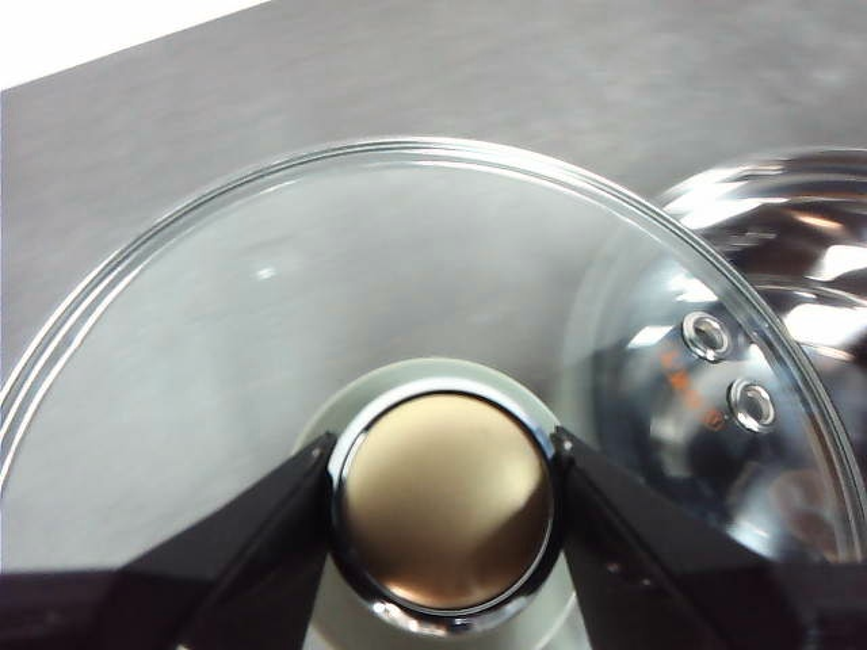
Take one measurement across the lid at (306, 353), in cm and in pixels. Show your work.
Real size ≈ 19.8 cm
Opposite edges: (26, 357), (795, 347)
Apparent size = √((795 - 26)² + (357 - 347)²) = 769 px
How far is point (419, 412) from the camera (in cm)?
11.0
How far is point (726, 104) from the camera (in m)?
0.469
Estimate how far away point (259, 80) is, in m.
0.535
